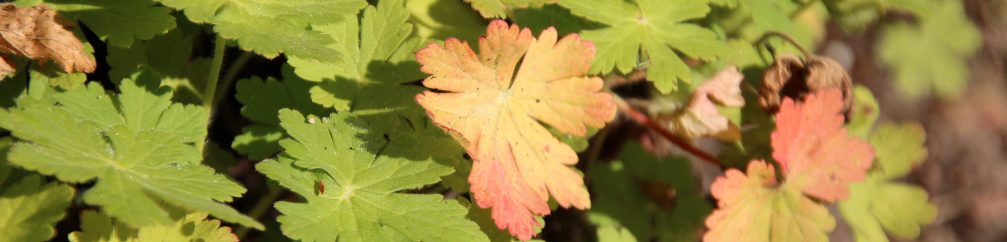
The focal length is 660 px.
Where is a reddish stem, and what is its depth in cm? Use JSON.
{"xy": [662, 131], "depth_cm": 26.4}
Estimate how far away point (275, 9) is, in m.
0.19
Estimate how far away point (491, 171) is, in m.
0.20
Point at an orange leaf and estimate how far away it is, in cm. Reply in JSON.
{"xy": [818, 146], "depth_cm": 24.2}
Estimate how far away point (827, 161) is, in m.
0.24
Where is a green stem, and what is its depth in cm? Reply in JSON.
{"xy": [211, 83], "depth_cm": 21.4}
